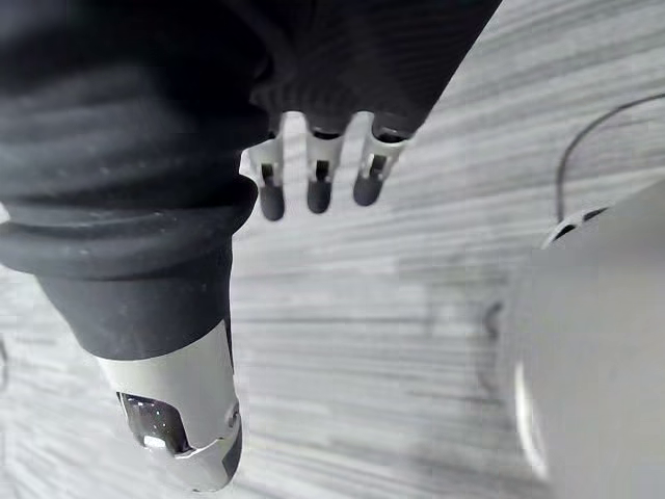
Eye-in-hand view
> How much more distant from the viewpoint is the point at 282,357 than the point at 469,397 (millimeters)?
214
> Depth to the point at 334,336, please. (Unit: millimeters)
675
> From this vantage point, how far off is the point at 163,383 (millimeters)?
64
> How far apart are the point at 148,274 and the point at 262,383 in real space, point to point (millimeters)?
791
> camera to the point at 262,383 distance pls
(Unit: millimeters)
773
